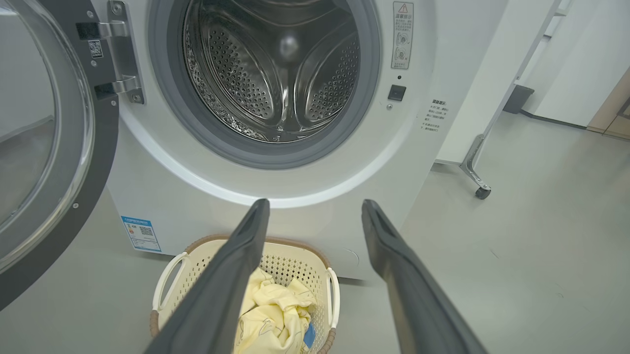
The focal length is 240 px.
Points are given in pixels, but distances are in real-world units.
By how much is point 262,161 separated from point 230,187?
91 millimetres

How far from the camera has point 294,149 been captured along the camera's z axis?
1.375 feet

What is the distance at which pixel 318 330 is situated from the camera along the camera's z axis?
0.44 meters

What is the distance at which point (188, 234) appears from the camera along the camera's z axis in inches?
20.17

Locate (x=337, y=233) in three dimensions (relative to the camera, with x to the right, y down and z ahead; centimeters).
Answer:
(4.9, 12.8, 49.6)

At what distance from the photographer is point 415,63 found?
0.33 m

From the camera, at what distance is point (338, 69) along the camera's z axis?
2.157ft

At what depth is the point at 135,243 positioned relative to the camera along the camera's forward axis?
0.54 m

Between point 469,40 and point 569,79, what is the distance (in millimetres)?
3638

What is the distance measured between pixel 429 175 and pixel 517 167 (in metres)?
0.72

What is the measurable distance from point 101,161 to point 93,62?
0.13m

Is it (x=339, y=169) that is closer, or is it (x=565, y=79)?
(x=339, y=169)

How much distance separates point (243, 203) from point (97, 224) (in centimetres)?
48.1

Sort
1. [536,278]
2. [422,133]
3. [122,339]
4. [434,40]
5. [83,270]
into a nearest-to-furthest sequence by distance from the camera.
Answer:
1. [434,40]
2. [422,133]
3. [122,339]
4. [83,270]
5. [536,278]

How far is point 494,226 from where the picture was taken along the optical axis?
0.89m

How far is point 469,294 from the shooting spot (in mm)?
625

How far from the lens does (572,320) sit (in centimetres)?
59.3

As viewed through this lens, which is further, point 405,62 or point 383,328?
point 383,328

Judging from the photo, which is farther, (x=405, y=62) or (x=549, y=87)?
(x=549, y=87)

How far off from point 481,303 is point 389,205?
434 millimetres

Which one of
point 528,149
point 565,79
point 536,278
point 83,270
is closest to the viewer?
point 83,270

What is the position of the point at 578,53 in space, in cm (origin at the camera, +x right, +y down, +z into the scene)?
(286.4, -128.6, 243.8)

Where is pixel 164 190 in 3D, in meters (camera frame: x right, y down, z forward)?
(-0.279, 0.035, 0.449)
